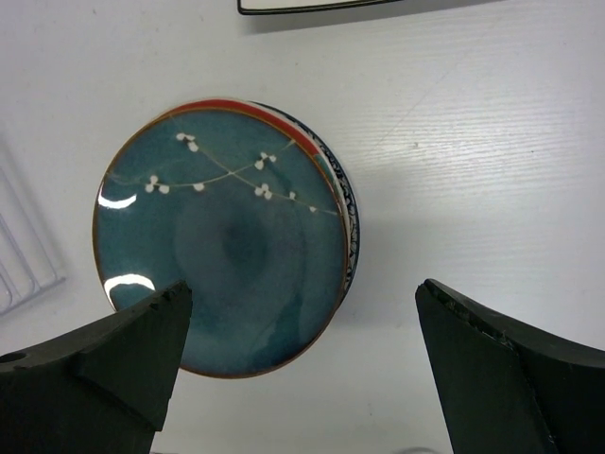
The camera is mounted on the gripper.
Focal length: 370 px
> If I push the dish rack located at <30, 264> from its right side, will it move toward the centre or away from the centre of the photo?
Away from the centre
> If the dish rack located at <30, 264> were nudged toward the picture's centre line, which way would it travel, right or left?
Right
